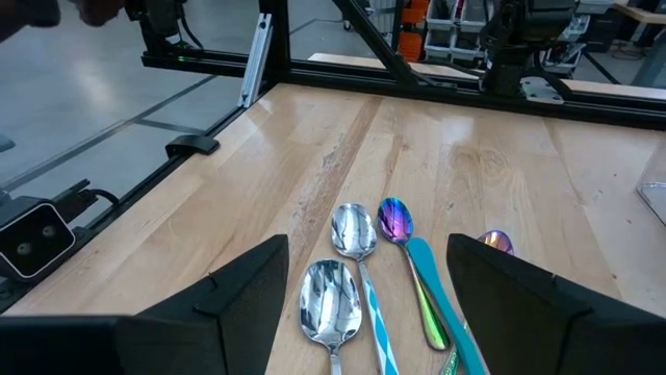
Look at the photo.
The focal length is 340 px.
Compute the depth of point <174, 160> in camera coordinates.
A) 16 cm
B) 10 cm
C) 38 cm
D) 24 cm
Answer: C) 38 cm
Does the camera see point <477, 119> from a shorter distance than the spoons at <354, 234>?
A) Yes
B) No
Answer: B) No
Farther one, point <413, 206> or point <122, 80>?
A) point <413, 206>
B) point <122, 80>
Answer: B) point <122, 80>
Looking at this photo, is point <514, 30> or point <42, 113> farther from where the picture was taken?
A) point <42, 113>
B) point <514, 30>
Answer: A) point <42, 113>
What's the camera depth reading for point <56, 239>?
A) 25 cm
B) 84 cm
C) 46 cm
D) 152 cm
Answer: A) 25 cm
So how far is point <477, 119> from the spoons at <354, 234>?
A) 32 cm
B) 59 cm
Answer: A) 32 cm
